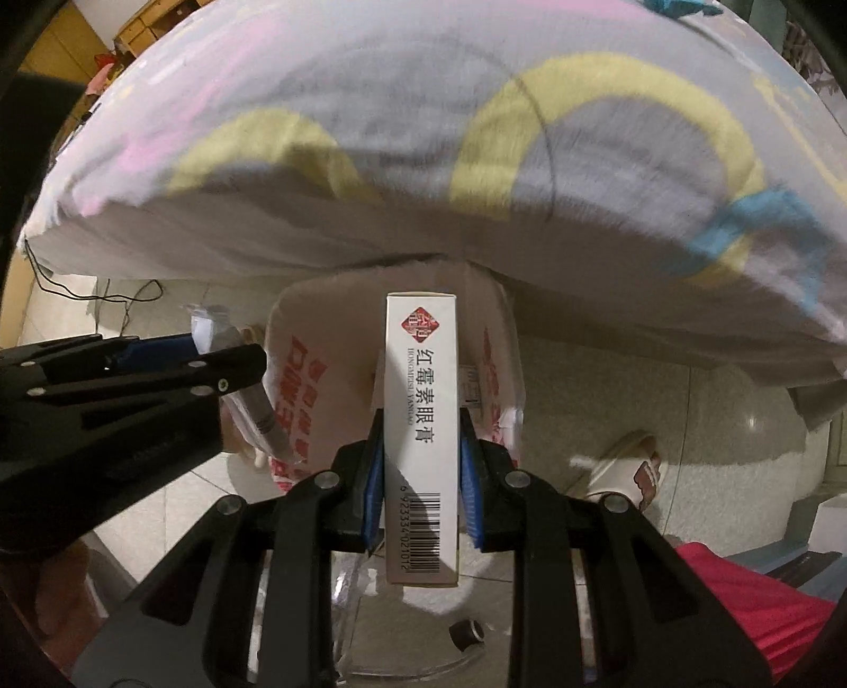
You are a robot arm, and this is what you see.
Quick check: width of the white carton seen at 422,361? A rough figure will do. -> About 2 cm.
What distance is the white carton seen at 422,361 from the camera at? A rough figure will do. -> About 10 cm.
